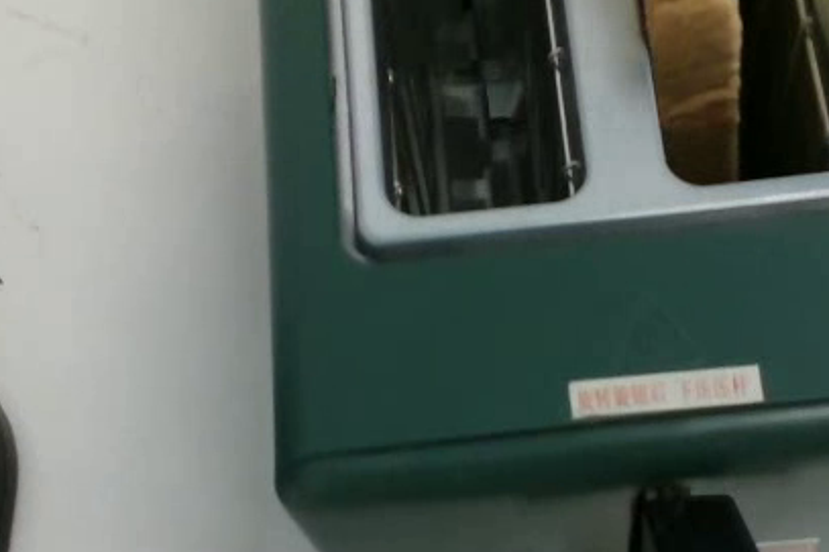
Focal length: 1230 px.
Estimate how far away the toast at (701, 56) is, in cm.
20.7
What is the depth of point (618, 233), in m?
0.201
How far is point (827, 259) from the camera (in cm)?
19.8
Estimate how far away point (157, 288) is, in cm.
38.0
